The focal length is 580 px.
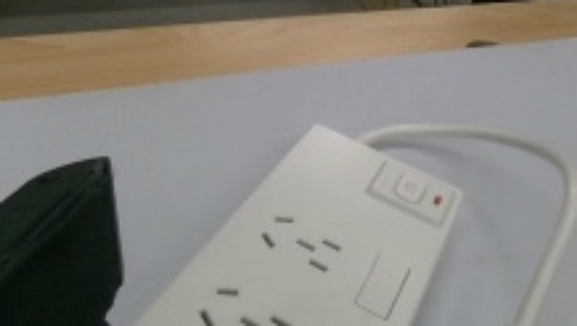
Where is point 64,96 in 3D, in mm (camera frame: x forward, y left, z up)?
(326, 125, 37)

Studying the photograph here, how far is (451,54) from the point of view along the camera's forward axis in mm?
426

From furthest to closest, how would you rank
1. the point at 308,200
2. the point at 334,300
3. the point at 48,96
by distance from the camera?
1. the point at 48,96
2. the point at 308,200
3. the point at 334,300

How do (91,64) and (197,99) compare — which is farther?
(91,64)

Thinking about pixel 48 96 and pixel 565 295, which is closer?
pixel 565 295

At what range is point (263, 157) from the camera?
1.029 ft

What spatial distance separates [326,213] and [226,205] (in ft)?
0.183

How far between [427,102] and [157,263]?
209 millimetres

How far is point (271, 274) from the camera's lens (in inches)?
8.95

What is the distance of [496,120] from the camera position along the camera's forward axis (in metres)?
0.371

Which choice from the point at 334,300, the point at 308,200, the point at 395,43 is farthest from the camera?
the point at 395,43

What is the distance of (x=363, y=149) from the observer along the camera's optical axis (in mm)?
291

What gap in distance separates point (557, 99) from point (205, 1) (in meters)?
1.434

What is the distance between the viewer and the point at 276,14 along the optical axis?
1705mm

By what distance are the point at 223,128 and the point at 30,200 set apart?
24.9 centimetres

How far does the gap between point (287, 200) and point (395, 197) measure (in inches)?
2.00

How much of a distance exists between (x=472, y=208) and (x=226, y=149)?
0.137 metres

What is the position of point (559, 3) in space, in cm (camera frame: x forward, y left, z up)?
(57.7, -28.2, 16.5)

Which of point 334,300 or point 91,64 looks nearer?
point 334,300

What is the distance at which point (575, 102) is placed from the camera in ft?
1.322

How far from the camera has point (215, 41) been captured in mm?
431

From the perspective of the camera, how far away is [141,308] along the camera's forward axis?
237 millimetres

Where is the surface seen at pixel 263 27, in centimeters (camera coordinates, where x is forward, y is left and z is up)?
(45.4, 1.9, 10.7)
